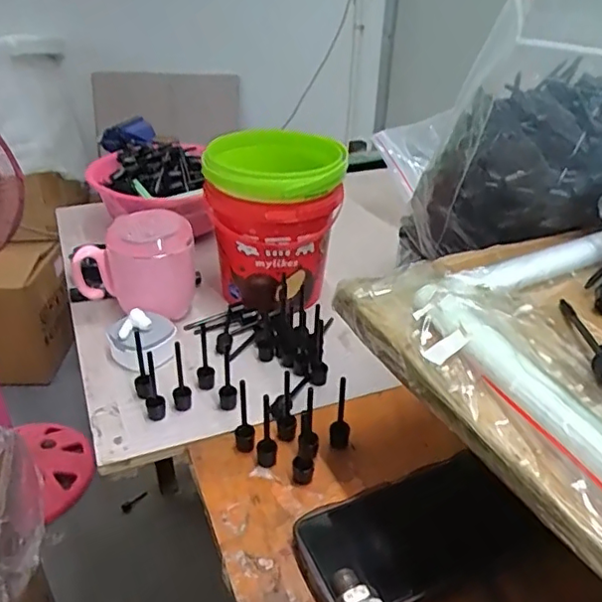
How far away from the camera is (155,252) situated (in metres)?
0.525

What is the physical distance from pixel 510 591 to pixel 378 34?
5.663ft

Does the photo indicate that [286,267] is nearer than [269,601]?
No

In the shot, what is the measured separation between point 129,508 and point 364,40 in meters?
1.408

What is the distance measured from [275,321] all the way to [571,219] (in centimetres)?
27.2

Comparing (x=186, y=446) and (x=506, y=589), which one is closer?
(x=506, y=589)

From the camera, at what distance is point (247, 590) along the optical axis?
13.54 inches

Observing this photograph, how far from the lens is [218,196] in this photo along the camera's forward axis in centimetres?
53.7

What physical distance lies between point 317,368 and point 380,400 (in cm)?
6.1

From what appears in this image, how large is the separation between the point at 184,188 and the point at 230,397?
12.42 inches

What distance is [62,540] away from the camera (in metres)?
1.175

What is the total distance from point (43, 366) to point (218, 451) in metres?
1.239

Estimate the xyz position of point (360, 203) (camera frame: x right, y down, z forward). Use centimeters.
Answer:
(9.5, -15.7, 93.6)

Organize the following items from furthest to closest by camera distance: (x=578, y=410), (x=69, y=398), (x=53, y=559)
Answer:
(x=69, y=398)
(x=53, y=559)
(x=578, y=410)

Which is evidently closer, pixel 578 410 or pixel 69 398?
pixel 578 410

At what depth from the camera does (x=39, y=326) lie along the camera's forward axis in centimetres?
141.4

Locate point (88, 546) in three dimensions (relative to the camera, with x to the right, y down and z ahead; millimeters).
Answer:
(-433, 503, 1189)

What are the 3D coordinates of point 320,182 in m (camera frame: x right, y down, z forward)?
(0.017, -0.105, 0.516)

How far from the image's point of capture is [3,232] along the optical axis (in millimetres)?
936

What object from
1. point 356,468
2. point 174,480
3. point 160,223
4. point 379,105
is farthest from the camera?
point 379,105

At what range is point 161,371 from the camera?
51.8cm

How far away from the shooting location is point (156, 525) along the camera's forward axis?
1.241 metres

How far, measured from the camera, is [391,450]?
435mm
